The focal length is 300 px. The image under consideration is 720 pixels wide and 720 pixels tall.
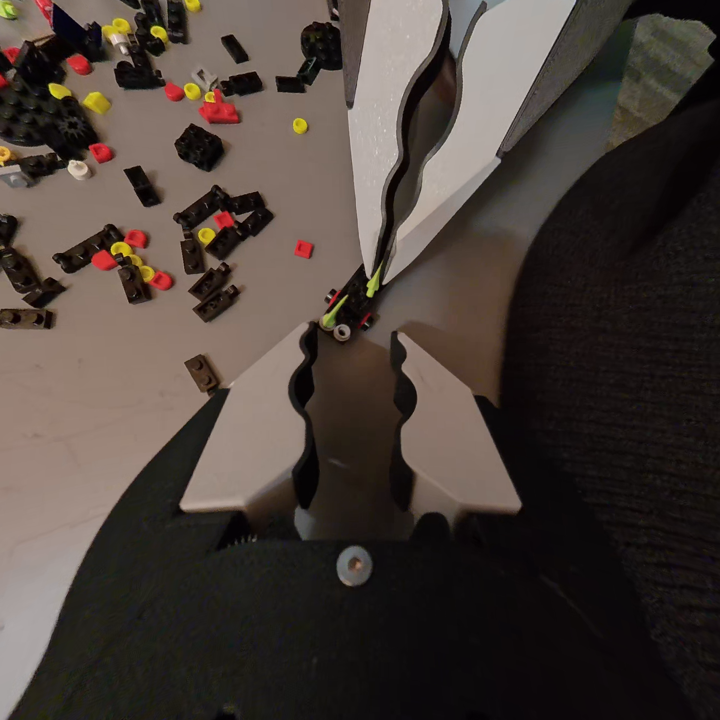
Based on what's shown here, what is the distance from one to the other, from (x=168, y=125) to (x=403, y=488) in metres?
0.21

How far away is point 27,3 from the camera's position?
0.16 m

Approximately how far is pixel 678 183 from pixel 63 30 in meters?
0.32

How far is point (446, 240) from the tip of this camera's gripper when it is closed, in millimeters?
82

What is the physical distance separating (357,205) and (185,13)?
17.3 centimetres

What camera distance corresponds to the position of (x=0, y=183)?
139mm

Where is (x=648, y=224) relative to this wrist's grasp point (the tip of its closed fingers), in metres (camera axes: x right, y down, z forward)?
(0.151, -0.056, 0.005)

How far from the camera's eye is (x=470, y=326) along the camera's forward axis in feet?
0.56

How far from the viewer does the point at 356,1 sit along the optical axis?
10.1 cm

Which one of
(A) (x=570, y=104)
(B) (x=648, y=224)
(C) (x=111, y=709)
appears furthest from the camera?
(A) (x=570, y=104)

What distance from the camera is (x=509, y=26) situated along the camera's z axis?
0.09 metres

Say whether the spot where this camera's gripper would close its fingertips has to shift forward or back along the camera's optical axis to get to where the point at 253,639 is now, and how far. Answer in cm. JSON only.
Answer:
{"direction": "back", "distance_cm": 11.0}

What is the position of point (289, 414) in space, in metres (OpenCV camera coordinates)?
(-0.020, 0.015, 0.085)

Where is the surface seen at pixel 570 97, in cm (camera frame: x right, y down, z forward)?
(15.8, -19.6, 22.6)

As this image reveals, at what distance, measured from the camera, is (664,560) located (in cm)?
11.5

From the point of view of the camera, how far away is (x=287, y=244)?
6.32 inches

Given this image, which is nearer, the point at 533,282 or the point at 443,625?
the point at 443,625

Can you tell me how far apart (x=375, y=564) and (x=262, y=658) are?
0.02 metres

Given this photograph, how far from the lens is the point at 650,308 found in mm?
135

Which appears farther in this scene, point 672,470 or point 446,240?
point 446,240

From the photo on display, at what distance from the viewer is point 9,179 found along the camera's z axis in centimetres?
13.5

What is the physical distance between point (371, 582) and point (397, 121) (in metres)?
0.14

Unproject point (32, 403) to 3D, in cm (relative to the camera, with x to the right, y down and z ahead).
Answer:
(-13.5, 1.8, 12.5)

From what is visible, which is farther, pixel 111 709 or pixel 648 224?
pixel 648 224

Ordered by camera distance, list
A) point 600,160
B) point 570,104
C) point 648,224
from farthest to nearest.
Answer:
point 570,104
point 600,160
point 648,224

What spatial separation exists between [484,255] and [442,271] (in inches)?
1.22

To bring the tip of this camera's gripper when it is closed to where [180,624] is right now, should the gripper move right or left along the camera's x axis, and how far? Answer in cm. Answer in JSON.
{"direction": "left", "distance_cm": 2.6}
